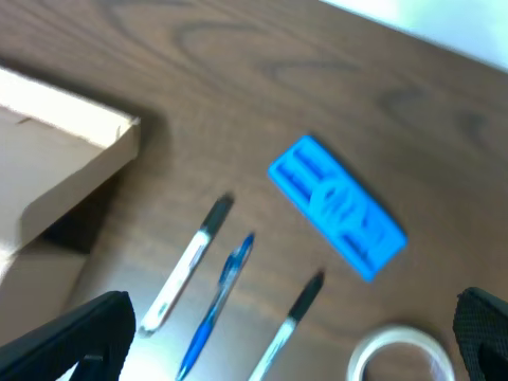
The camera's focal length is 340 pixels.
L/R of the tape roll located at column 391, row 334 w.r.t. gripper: Right.
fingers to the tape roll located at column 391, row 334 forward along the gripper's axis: 16.4 centimeters.
